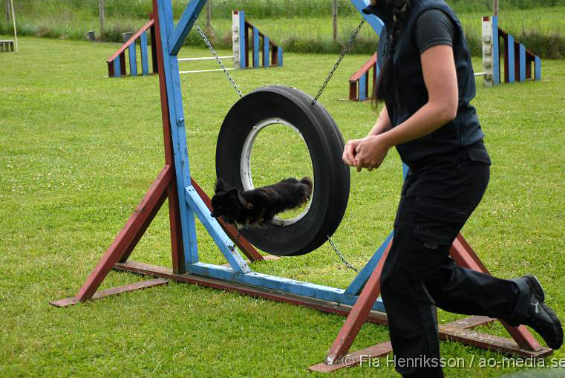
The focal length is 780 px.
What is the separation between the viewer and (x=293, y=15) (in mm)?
26196

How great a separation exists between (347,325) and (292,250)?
0.80m

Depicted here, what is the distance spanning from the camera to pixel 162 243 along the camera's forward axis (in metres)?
5.60

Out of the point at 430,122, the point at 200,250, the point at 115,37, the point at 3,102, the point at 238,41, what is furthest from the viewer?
the point at 115,37

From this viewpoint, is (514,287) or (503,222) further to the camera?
(503,222)

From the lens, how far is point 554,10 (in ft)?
68.0

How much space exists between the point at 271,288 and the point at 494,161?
391cm

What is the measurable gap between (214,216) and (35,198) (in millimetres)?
3021

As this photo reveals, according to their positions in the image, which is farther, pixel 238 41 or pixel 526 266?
pixel 238 41

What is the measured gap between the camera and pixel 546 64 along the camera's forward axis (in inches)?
626

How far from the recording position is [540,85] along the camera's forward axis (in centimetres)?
1293

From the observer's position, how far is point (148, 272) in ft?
15.8

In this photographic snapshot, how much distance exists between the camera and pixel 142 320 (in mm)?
4016

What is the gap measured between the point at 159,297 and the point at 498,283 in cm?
208

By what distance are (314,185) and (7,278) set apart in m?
2.06

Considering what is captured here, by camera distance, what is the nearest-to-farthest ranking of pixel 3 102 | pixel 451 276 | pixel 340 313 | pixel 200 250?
1. pixel 451 276
2. pixel 340 313
3. pixel 200 250
4. pixel 3 102

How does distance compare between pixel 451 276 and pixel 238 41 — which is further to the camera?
pixel 238 41

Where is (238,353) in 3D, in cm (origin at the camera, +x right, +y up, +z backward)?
(-20, -75, -355)

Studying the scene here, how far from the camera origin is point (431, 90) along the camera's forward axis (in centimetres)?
248

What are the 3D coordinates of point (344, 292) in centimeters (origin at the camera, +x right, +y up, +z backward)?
(32, -53, -398)

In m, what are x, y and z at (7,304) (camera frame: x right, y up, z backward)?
(-1.51, -0.63, -4.27)

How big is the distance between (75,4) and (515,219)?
27409mm

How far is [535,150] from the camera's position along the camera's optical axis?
7910 millimetres
